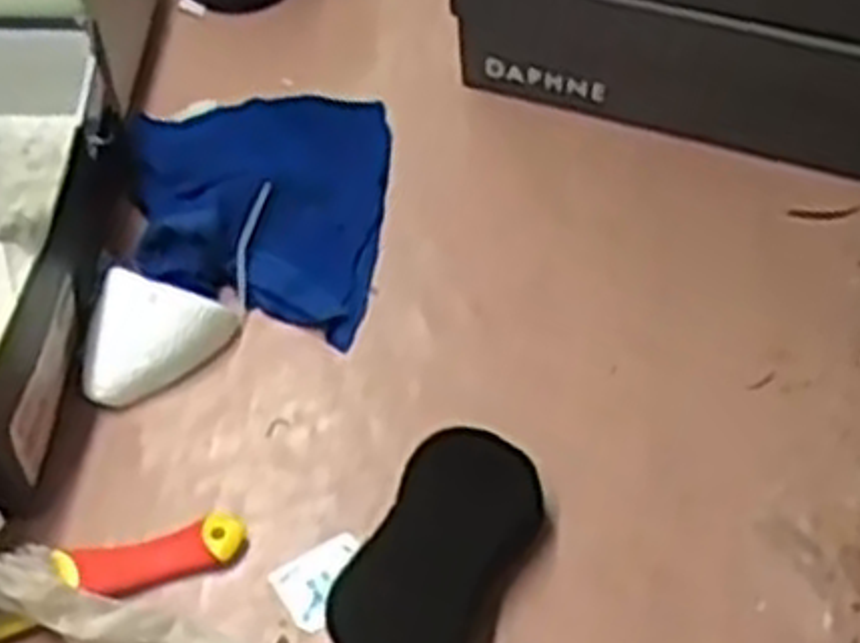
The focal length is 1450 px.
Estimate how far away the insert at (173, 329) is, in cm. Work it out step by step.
Endpoints: (101, 287), (240, 333)
True size ≈ 7.5 cm
Size in pixels = √((240 - 101)² + (333 - 287)²) = 146 px
Depth = focal length · true size / size in pixels = 1450 · 7.5 / 146 = 74.5 cm
